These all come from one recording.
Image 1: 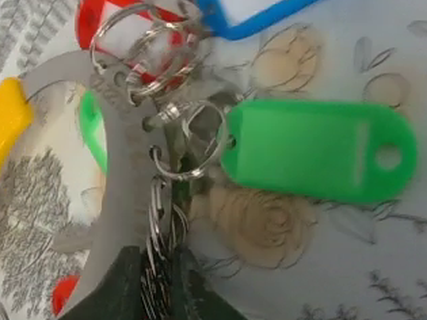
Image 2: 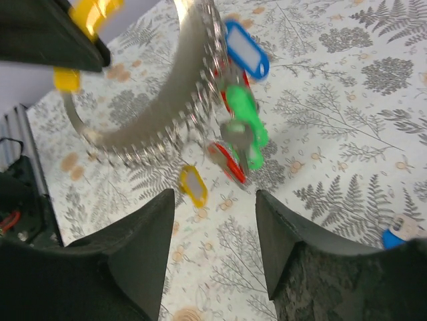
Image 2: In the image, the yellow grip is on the left.
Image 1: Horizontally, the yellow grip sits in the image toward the left.
